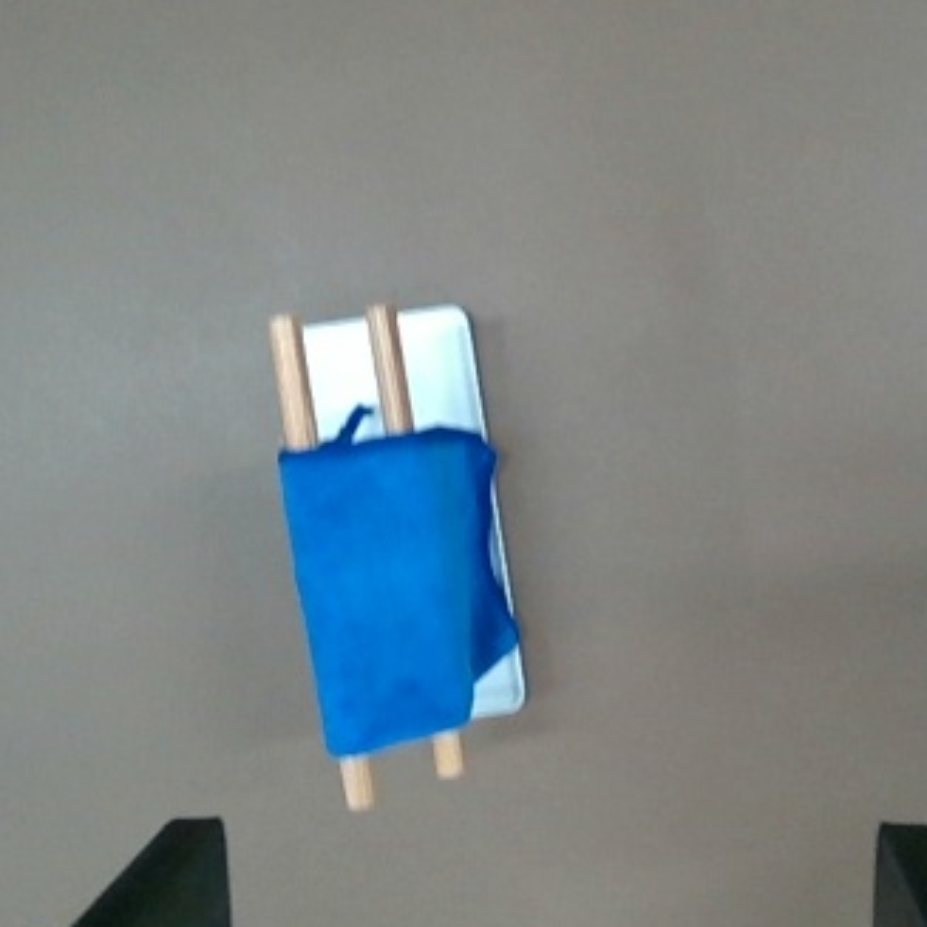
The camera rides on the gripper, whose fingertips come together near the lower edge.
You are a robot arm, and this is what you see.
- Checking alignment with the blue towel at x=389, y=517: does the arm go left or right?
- left
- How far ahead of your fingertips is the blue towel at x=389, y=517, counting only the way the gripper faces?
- 369 mm
